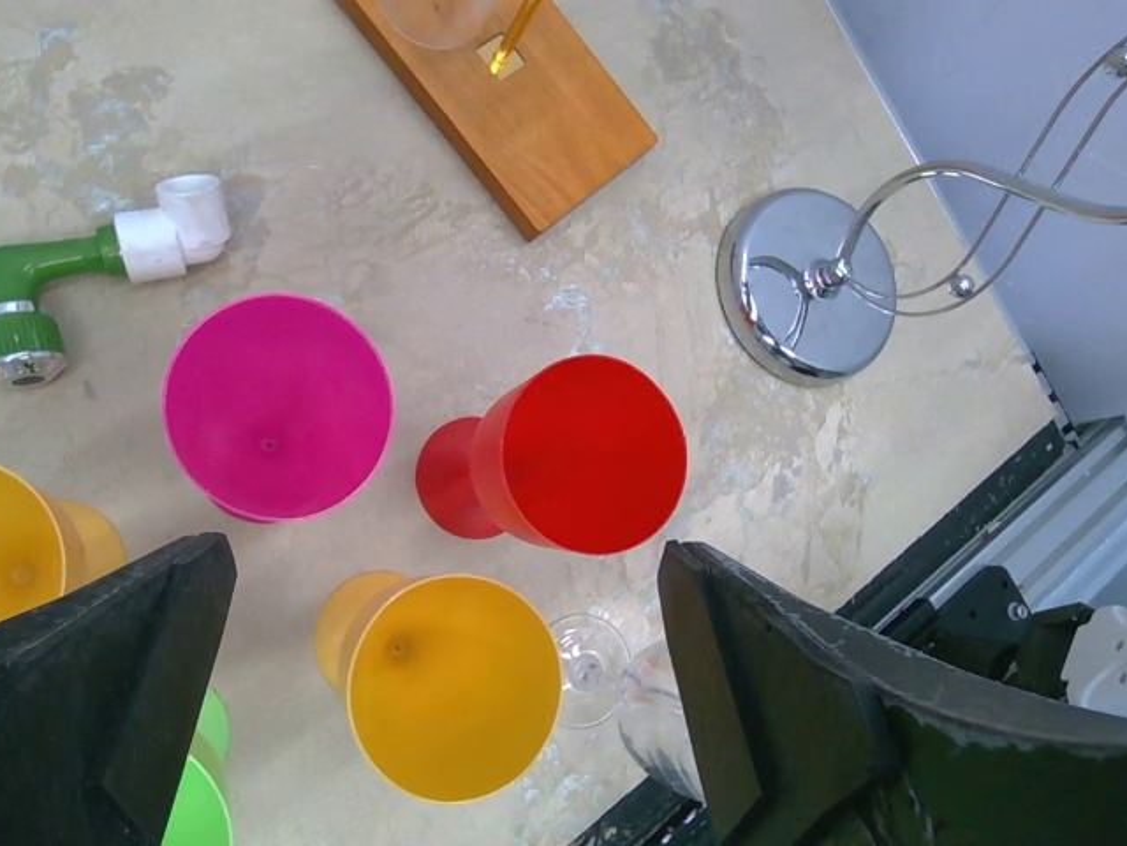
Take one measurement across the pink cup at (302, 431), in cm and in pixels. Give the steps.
Real span ≈ 8.3 cm
Edge pixels: (198, 327), (359, 488)
Span in pixels = sqrt((359 - 198)^2 + (488 - 327)^2) = 228 px
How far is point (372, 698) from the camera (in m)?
0.332
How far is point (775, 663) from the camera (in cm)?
9.3
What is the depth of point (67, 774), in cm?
8.9
